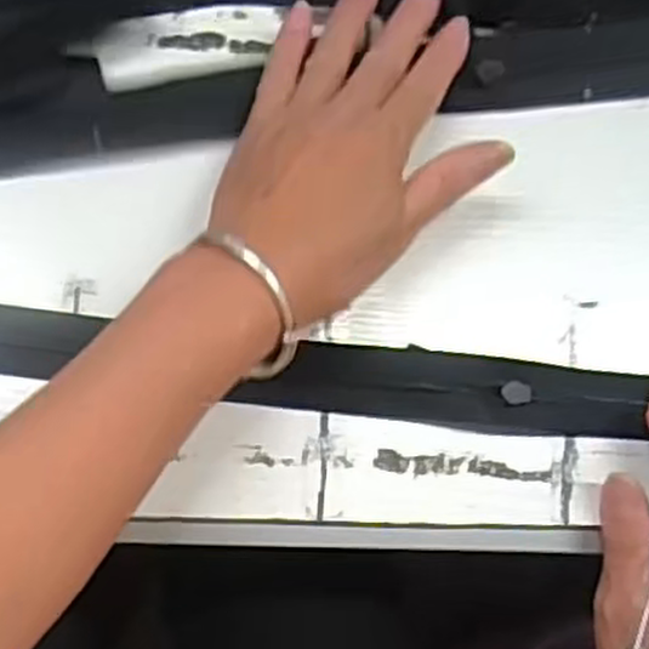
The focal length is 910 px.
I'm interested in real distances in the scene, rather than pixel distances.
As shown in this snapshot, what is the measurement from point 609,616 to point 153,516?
0.692 feet

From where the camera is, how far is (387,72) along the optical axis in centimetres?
42.7

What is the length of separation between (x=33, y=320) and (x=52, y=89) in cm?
10.3

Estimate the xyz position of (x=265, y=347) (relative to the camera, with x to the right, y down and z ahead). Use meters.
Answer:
(-0.023, 0.010, 0.354)

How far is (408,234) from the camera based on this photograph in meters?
0.397

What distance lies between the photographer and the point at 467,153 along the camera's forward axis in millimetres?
407

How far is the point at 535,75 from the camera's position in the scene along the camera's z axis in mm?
468

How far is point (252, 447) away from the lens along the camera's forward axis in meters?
0.405

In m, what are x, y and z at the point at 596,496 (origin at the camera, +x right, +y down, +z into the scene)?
(0.122, 0.081, 0.433)

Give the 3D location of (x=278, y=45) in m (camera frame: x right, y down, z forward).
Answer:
(-0.023, -0.118, 0.430)

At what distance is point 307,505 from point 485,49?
224mm

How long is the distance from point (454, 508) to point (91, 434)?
18.4 centimetres

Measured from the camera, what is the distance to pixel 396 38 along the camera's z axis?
0.436 m

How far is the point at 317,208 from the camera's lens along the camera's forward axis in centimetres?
37.2

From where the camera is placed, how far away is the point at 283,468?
406 millimetres

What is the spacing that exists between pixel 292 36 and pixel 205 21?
1.75 inches

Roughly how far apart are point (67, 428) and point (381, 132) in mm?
176

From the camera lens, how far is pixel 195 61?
43.8 cm
